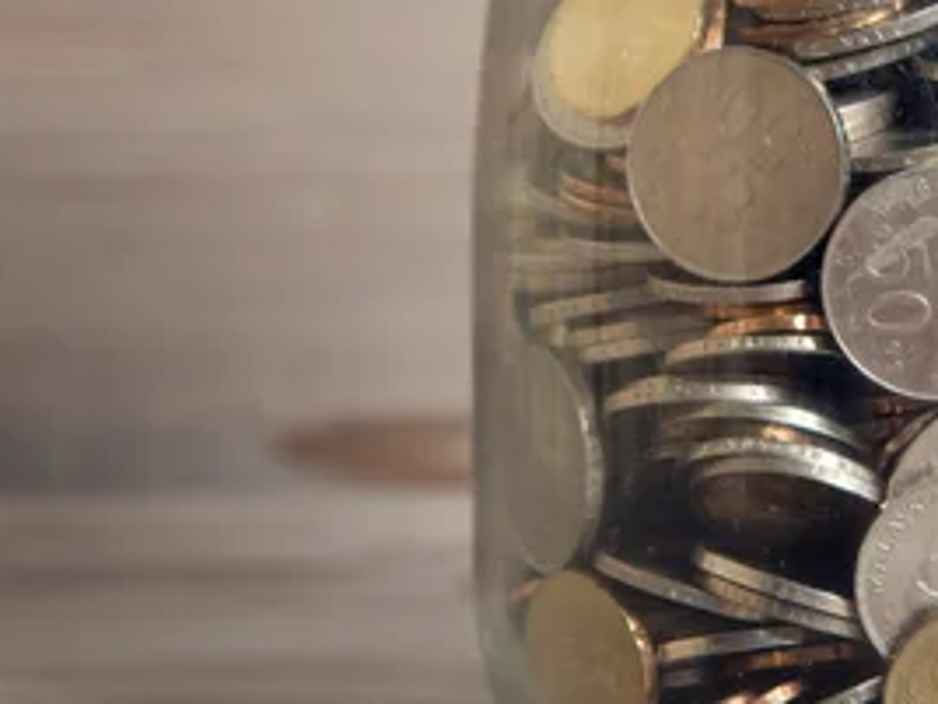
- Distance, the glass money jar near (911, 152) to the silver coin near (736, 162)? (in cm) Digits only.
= 2.1
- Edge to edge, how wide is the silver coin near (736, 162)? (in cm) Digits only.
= 2.8
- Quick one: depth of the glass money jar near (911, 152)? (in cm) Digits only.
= 54.7
